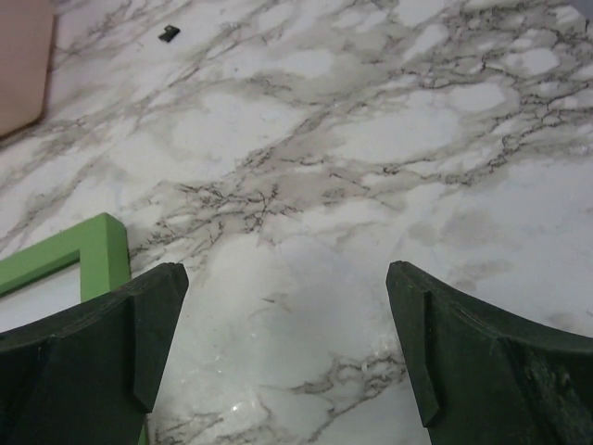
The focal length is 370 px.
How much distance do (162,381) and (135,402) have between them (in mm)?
106

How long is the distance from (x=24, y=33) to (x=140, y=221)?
0.250 meters

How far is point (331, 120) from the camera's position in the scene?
25.1 cm

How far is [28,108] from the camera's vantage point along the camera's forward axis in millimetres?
322

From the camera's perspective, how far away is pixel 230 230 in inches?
9.23

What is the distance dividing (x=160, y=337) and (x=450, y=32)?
0.271 meters

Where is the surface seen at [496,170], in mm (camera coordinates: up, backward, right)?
(31, -207, 113)

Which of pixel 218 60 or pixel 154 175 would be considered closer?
pixel 154 175

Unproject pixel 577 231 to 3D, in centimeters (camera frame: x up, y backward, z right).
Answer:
(-0.3, -18.2, 14.1)

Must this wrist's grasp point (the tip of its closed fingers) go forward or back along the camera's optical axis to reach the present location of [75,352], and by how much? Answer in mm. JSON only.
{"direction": "back", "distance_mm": 70}

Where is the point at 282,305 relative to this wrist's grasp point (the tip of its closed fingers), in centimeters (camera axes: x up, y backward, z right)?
(-2.6, -5.6, -0.3)

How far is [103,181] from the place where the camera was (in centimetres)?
28.4

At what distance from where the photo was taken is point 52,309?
0.785 ft

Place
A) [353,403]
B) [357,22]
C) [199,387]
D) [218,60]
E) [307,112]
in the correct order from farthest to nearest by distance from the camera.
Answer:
[218,60]
[357,22]
[307,112]
[199,387]
[353,403]

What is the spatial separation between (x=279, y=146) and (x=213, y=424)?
17.3 cm

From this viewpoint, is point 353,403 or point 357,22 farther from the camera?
point 357,22

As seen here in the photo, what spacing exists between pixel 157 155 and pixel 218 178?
0.062m

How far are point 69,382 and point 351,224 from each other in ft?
0.535

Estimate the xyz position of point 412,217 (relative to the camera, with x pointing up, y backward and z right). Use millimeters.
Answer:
(4, -207, 65)

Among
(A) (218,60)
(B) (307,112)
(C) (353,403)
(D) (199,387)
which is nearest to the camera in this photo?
(C) (353,403)

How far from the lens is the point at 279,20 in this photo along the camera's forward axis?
31.1 cm

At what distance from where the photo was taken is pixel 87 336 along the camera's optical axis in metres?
0.083

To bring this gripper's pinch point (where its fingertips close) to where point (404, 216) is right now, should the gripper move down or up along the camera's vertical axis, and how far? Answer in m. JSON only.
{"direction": "up", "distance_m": 0.024}

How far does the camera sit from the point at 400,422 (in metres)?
0.167

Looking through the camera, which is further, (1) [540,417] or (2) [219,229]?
(2) [219,229]

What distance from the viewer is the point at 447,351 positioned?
0.093 m

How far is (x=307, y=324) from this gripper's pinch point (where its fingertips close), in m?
0.059
